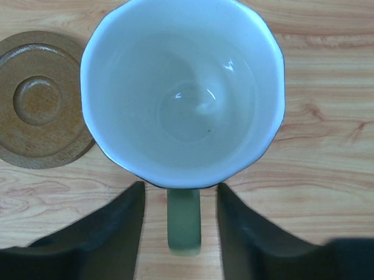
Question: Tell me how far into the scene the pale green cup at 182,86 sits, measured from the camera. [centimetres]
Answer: 12.9 cm

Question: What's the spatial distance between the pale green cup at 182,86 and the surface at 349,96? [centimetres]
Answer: 17.0 cm

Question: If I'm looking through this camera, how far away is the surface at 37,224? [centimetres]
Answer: 24.0 cm

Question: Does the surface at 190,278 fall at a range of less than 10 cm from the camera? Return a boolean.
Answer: false

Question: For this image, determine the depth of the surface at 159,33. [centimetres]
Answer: 11.3 cm

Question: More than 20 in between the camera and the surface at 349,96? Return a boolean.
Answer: false

